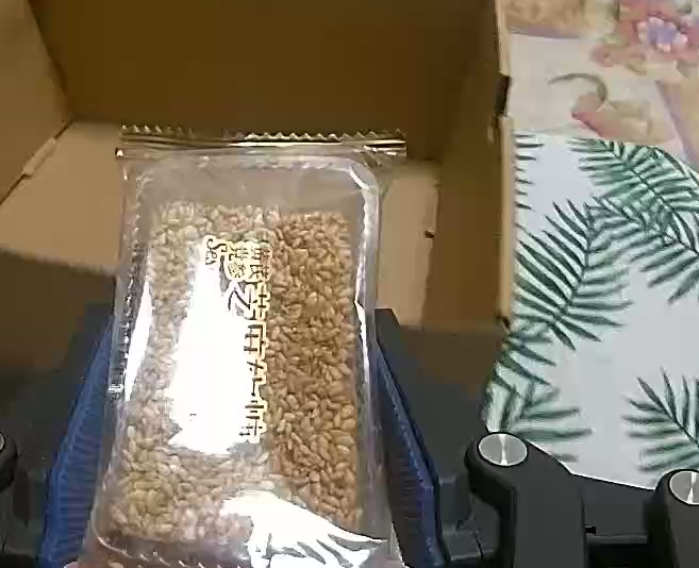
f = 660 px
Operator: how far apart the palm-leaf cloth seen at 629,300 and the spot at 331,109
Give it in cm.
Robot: ~21.0 cm
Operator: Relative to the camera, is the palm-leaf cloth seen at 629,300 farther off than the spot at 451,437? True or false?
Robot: True
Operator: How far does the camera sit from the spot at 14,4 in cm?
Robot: ~34.9 cm
